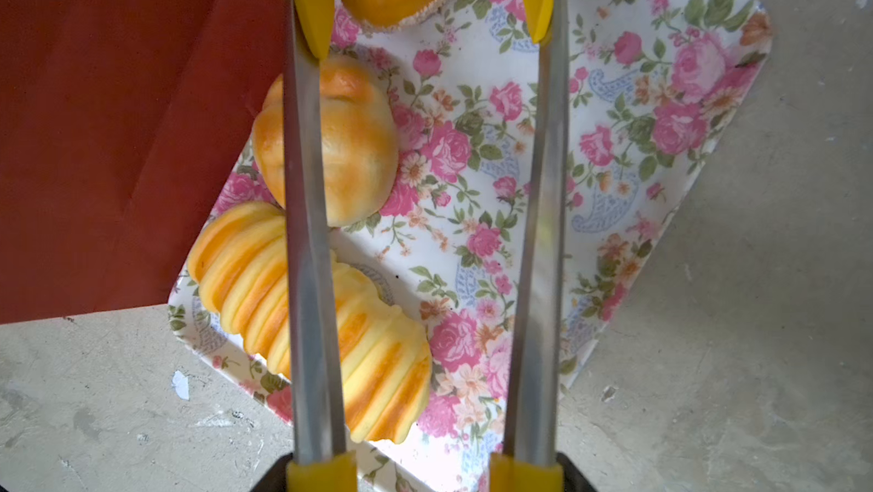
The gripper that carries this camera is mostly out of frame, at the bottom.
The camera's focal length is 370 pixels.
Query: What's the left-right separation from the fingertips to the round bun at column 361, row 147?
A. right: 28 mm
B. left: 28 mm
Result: B. left: 28 mm
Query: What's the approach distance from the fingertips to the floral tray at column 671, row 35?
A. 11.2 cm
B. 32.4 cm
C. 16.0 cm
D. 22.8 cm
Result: C. 16.0 cm
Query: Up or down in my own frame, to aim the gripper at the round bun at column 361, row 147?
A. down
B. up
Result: B. up
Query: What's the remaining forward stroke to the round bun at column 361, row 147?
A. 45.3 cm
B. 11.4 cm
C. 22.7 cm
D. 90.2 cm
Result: B. 11.4 cm
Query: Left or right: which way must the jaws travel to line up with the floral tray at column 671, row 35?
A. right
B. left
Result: A. right
